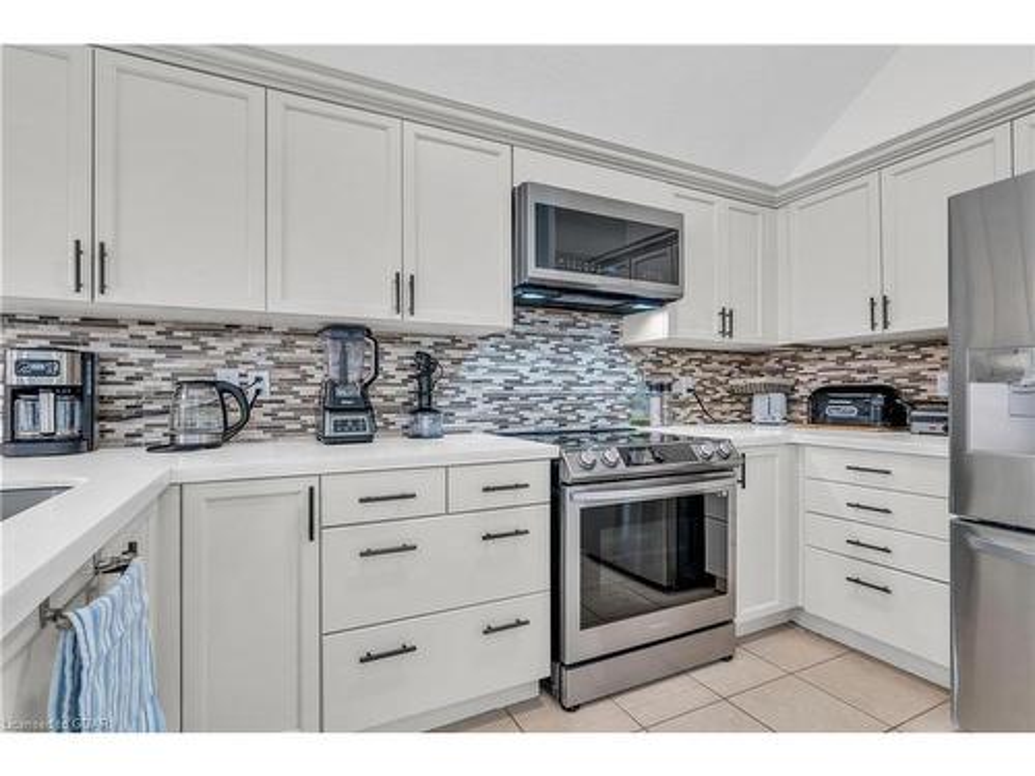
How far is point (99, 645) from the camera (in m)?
0.803
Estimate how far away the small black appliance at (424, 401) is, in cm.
221.5
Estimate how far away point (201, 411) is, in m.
1.782
